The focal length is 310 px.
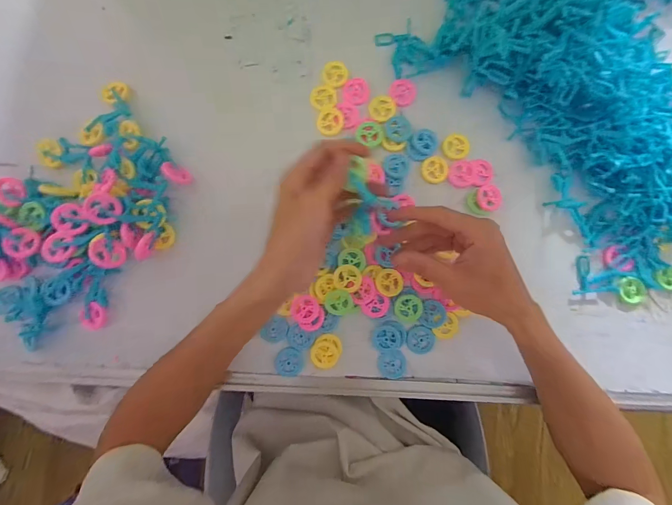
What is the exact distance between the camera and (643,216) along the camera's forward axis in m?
0.33

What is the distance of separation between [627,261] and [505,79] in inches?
9.45

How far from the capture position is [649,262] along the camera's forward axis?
1.123 feet

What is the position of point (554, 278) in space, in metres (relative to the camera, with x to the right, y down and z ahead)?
(0.245, 0.029, 0.352)

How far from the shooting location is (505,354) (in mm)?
366

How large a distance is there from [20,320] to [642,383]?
670 millimetres

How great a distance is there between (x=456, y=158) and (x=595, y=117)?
0.14 metres

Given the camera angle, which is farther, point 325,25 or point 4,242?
point 325,25

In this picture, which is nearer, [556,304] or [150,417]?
[150,417]

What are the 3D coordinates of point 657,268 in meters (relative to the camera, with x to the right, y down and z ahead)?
(0.353, 0.018, 0.344)

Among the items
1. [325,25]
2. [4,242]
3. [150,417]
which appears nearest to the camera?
[150,417]

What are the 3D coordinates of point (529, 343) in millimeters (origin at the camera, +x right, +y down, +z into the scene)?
(165, 77, 266)

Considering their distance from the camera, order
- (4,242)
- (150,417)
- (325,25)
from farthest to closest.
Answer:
(325,25), (4,242), (150,417)

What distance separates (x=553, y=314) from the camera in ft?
1.15

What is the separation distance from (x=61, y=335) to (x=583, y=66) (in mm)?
601

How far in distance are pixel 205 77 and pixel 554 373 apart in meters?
0.47

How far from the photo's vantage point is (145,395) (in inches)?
10.78

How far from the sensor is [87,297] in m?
0.33

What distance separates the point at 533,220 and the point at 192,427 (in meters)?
0.66

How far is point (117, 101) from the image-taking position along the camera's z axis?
0.34m

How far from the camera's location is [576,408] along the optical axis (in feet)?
0.93

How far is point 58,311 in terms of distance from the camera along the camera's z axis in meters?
0.33

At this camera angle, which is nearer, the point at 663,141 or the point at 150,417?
the point at 150,417
